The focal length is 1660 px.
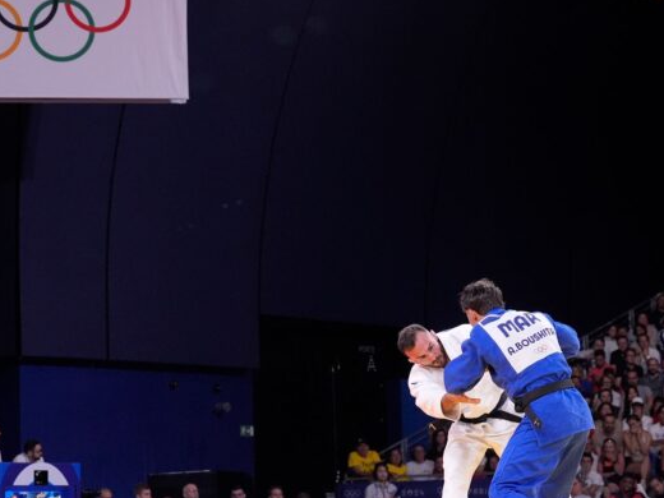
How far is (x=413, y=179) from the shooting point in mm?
28467

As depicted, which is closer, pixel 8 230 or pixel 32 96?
pixel 32 96

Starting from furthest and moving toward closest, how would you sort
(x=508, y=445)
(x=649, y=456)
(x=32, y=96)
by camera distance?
1. (x=649, y=456)
2. (x=32, y=96)
3. (x=508, y=445)

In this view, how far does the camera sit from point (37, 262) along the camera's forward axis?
23.7m

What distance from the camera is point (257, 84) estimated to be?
2555 centimetres

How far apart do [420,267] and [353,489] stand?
5026 millimetres

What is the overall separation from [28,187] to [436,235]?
8449mm

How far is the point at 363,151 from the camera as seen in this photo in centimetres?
2749

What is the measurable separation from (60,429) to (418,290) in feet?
25.1

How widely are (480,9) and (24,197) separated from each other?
8.91m

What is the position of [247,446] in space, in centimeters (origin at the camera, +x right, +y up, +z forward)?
(-138, -321, 2692)

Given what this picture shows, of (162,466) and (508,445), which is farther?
(162,466)

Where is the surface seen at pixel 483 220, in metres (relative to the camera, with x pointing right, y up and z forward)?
(2.74, 0.52, 29.91)

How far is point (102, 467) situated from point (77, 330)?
2132 millimetres

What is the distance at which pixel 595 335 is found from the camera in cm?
3118

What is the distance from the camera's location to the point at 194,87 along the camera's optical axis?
81.0 feet

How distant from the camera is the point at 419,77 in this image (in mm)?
27725

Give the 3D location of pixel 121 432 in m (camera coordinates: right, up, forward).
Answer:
(-3.17, -2.76, 24.96)

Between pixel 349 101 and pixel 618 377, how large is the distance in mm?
6191

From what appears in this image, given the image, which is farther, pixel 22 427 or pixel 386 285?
pixel 386 285

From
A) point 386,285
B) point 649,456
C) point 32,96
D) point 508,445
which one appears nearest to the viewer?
point 508,445

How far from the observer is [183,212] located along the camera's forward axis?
25346mm

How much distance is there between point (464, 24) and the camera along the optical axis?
91.4 feet
